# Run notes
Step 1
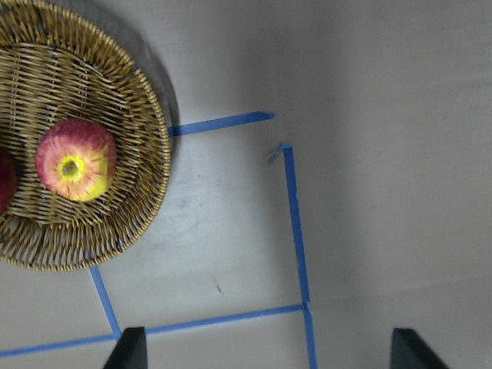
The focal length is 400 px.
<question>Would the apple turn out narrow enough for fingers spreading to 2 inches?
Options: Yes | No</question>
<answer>No</answer>
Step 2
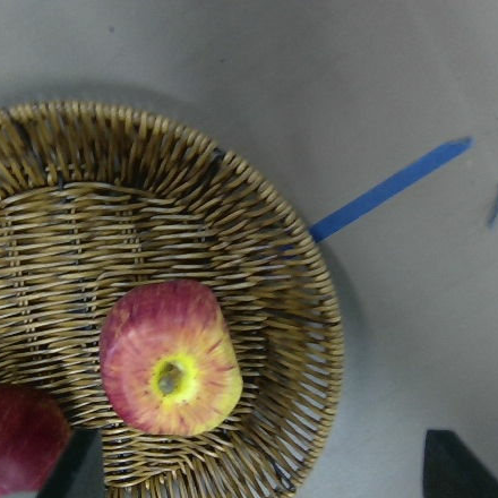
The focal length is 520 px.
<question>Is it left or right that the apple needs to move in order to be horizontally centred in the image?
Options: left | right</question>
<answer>right</answer>
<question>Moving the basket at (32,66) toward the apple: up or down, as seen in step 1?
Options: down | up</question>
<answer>down</answer>
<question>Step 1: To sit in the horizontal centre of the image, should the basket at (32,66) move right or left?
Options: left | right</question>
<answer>right</answer>
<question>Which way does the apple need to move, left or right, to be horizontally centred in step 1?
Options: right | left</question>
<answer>right</answer>
